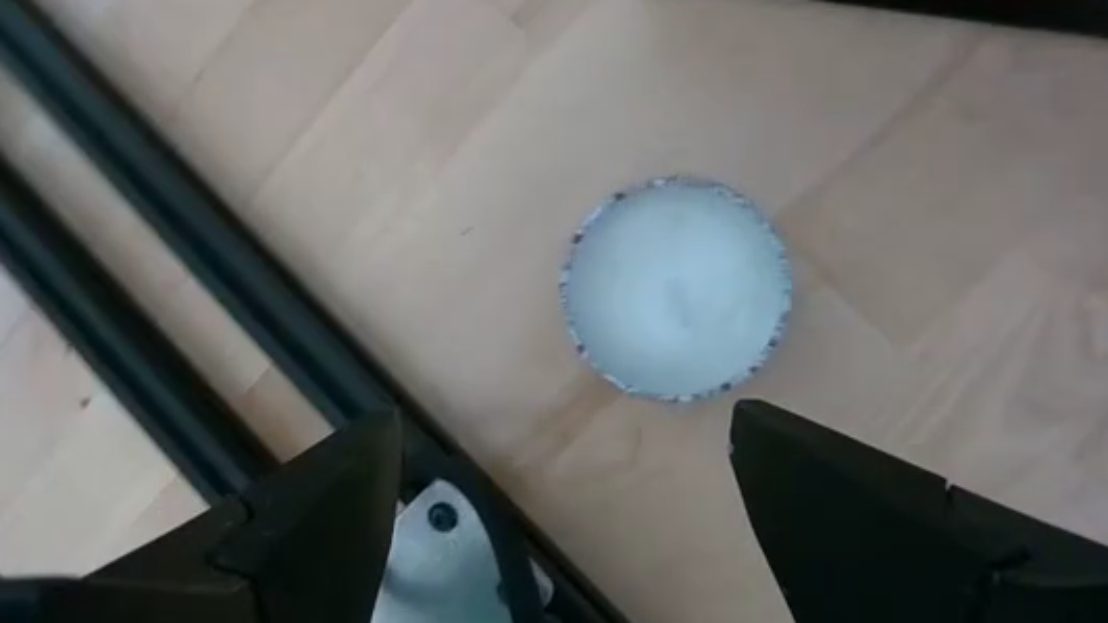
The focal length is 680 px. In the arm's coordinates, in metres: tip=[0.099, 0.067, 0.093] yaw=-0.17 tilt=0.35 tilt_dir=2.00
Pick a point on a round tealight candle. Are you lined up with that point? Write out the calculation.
Round tealight candle: at (675, 288)
Spot straight below the gripper: (591, 365)
Gap right in the picture ≈ 0.022 m
Gap up in the picture ≈ 0.021 m
Picture right, in the arm's axes = (cos(yaw), sin(yaw)) = (cos(-0.17), sin(-0.17)) = (0.986, -0.169)
Picture up, in the arm's axes = (-sin(yaw), cos(yaw)) = (0.169, 0.986)
Move = gap right × picture right + gap up × picture up = 0.022 × (0.986, -0.169) + 0.021 × (0.169, 0.986) = (0.025, 0.017) m
Goal = tip + move = (0.099, 0.067) + (0.025, 0.017) = (0.124, 0.084) m
Distance to move = √(0.025² + 0.017²) = 0.030 m
Lined up (within 0.02 m)? 0.030 ≥ 0.02, so no
